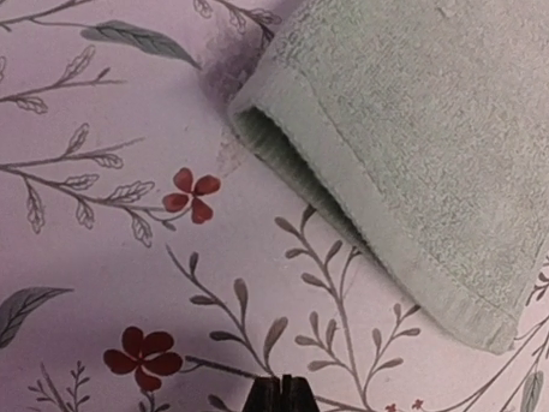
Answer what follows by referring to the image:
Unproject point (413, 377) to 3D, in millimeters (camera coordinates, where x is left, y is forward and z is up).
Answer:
(-47, 125, -58)

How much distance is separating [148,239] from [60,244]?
0.024 meters

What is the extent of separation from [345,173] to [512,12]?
0.116 m

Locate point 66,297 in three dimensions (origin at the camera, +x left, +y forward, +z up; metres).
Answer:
(0.054, 0.096, -0.024)

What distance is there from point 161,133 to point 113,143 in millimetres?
13

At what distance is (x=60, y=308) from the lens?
96 millimetres

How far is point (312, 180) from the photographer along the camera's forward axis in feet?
0.373

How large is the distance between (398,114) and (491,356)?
0.324ft

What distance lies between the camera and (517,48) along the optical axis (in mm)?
139

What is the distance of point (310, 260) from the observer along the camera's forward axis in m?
0.116

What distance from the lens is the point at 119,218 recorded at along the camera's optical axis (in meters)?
0.101

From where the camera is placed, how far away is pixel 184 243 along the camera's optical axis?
10.6cm

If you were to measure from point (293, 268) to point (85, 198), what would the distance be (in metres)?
0.060

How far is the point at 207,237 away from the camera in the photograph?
4.24 inches

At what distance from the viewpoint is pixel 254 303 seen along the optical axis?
111 mm

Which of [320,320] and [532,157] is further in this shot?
[532,157]

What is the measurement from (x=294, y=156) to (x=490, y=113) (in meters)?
0.077

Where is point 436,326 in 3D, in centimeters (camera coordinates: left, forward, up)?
(-5.5, 12.8, -4.1)

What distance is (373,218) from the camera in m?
0.110

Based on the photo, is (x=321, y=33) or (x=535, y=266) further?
(x=535, y=266)
